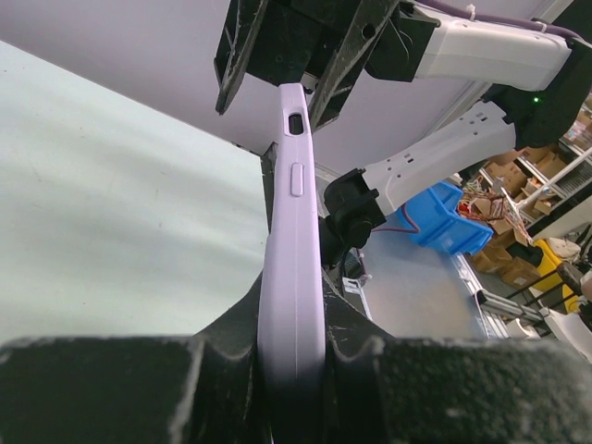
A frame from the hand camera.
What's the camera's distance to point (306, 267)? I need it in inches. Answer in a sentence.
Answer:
Seen from the camera, point (306, 267) lies at a depth of 3.1 inches.
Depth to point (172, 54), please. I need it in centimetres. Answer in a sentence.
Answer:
Relative to the camera, point (172, 54) sits at a depth of 64.8 centimetres.
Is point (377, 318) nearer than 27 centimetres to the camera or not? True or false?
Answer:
false
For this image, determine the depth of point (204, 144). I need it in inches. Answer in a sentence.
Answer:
From the viewpoint of this photo, point (204, 144) is 25.4 inches away.
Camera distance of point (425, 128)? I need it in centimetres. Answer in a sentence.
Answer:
Relative to the camera, point (425, 128) sits at a depth of 84.5 centimetres.
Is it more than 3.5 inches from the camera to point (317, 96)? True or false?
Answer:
true
